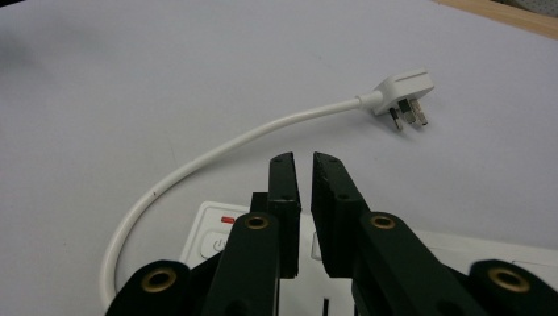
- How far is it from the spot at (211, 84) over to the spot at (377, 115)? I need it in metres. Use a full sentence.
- The distance of the spot at (211, 84) from the spot at (377, 115) is about 0.143 metres.
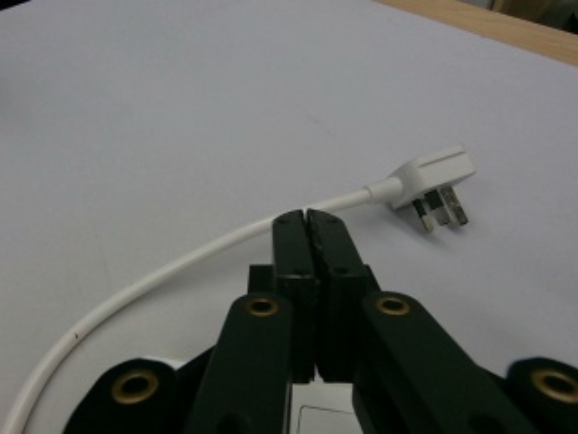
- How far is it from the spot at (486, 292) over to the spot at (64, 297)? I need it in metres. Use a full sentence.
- The distance of the spot at (486, 292) from the spot at (64, 297) is about 0.199 metres.
